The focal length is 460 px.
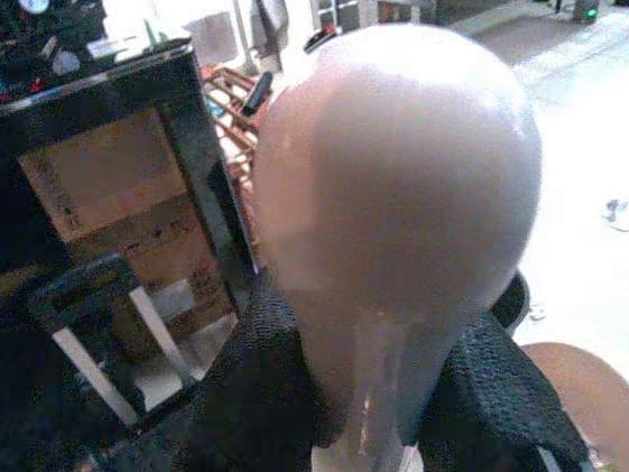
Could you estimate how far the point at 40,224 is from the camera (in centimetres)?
75.1

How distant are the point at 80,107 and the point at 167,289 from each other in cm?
51.3

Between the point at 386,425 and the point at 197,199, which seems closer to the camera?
the point at 386,425

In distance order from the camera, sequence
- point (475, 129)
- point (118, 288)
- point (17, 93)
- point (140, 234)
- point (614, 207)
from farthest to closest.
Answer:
1. point (614, 207)
2. point (140, 234)
3. point (118, 288)
4. point (17, 93)
5. point (475, 129)

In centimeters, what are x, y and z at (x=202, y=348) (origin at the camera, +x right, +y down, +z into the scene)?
(-26.4, 26.5, 108.6)

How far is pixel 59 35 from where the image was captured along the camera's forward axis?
0.870 m

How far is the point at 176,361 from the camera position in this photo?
863 mm

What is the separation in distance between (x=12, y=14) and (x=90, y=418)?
744 millimetres

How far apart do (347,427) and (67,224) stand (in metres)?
0.820

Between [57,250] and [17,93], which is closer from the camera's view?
[17,93]

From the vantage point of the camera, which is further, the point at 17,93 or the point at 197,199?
the point at 197,199

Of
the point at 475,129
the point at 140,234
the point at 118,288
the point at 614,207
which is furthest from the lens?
the point at 614,207

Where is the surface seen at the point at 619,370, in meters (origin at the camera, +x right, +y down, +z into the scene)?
(0.310, 0.137, 0.460)

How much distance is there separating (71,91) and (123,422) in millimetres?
605

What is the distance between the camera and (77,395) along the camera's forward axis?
0.837m

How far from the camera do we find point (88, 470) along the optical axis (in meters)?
0.840

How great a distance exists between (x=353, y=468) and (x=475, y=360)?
0.105 ft

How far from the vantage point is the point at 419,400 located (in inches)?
2.53

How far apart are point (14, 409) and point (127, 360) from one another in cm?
25.2

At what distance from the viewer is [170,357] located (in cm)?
85.2

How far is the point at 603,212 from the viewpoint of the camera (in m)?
1.252

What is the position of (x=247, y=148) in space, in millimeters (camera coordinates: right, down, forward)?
(-127, -165, 876)

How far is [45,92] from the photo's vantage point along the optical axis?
1.884 ft
